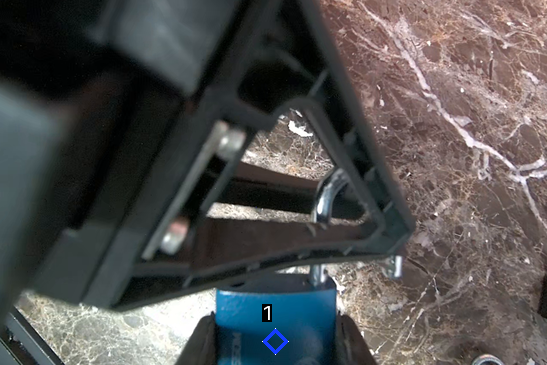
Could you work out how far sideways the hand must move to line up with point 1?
right 2mm
